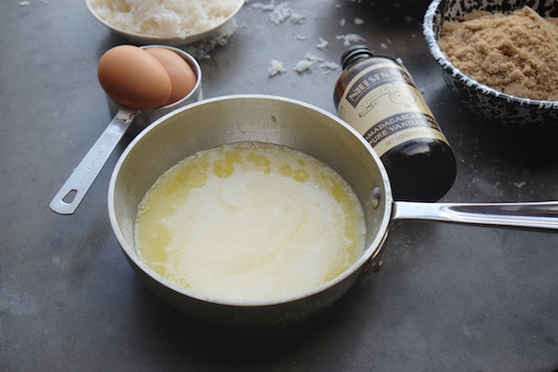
Q: Depth to the vanilla extract bottle at (394,124), please. In millimetres, please. Tell me briefly.
A: The vanilla extract bottle at (394,124) sits about 585 millimeters away.
Q: Tell me how wide the egg at (134,78) is. In millimetres, please. Tell me briefly.
A: Roughly 40 millimeters.
Q: Between the stainless steel saucepan at (312,143) and the vanilla extract bottle at (394,124), what's the distance? In millimetres, please. Tell me briefly.
A: Just about 57 millimeters.
